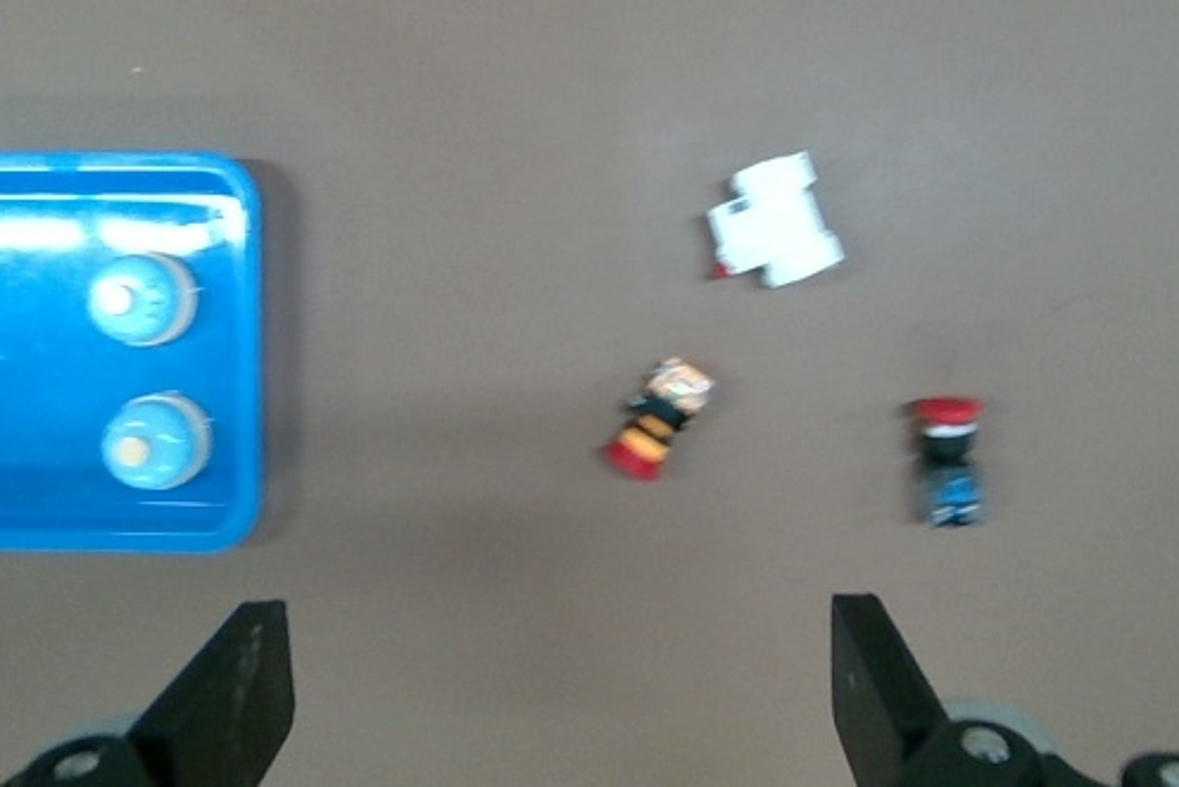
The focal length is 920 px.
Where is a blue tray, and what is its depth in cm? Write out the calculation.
Location: (22, 381)
Edges: (58, 155), (58, 548)
Size in the image = 548 - 155 = 393 px
True size ≈ 25.9 cm
Distance from the camera = focal length * true size / size in the image = 920 * 25.9 / 393 = 60.6 cm
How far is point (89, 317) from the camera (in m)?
0.63
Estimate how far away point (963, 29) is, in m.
0.60
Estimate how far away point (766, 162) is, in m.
0.61
